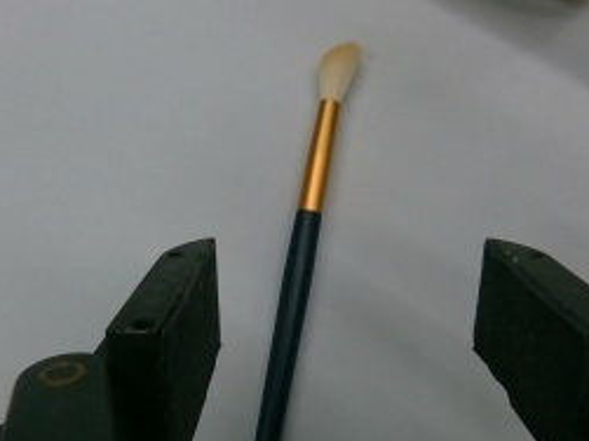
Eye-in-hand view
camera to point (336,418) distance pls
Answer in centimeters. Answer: Close to 13.4 cm.
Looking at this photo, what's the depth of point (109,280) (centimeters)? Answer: Close to 14.4 cm.
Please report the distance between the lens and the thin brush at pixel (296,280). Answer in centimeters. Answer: The thin brush at pixel (296,280) sits about 14.1 cm away.
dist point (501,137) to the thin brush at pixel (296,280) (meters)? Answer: They're about 0.076 m apart.
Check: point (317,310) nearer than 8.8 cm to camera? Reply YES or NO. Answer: NO
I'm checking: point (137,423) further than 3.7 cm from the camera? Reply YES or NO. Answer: YES
